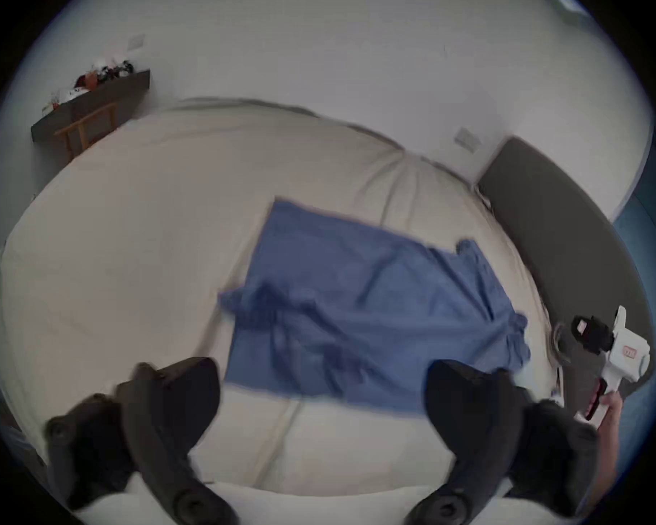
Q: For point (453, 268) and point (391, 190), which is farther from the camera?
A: Point (391, 190).
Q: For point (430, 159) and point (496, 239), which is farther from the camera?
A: Point (430, 159).
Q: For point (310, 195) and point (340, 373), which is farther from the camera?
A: Point (310, 195).
